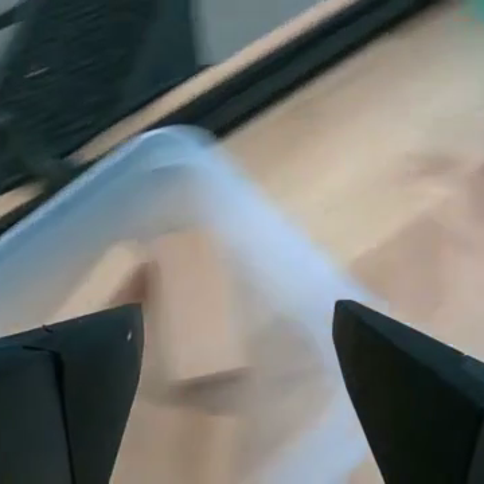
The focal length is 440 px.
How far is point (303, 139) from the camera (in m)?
0.236
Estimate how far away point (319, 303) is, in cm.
20.3
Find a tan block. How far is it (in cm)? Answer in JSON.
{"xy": [192, 303], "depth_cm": 17.6}
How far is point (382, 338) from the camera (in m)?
0.082
